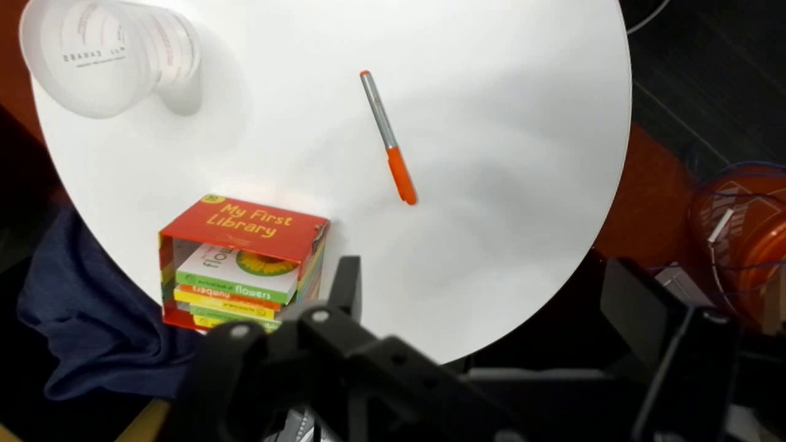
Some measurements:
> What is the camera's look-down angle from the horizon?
About 63 degrees.
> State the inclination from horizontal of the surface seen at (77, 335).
About 9 degrees.
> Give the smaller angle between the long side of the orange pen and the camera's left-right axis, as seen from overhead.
About 71 degrees.
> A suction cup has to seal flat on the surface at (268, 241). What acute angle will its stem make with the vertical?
About 89 degrees.
